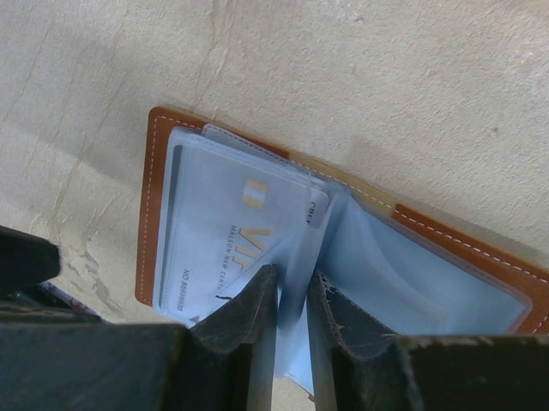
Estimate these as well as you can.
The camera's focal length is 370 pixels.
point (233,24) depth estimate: 5.1 inches
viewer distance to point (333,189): 5.1 inches
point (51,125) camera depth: 7.2 inches
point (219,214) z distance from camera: 5.8 inches
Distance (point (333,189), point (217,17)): 2.9 inches
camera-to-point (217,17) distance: 5.2 inches
